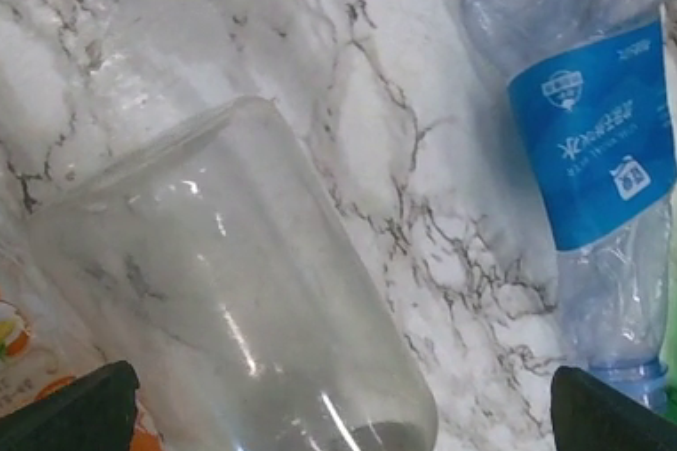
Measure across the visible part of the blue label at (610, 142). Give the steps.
Real size: about 5.9 cm
Opposite edges: (580, 49), (635, 216)
Size in the image = sqrt((635 - 580)^2 + (216 - 49)^2) = 176 px
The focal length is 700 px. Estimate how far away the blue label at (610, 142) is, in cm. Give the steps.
Distance = focal length * real size / size in the image = 700 * 5.9 / 176 = 23.5 cm
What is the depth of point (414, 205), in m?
0.254
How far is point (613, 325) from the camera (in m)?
0.263
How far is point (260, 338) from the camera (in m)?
0.173
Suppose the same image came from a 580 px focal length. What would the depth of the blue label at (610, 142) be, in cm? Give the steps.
Distance = focal length * real size / size in the image = 580 * 5.9 / 176 = 19.4 cm
